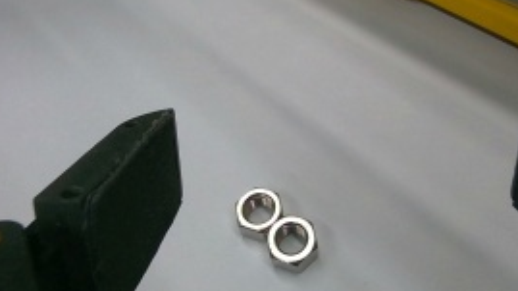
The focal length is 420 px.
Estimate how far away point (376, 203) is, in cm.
19.7
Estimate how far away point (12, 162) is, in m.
0.221
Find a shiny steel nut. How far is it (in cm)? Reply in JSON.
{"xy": [293, 263], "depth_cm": 17.5}
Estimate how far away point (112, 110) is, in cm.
24.1
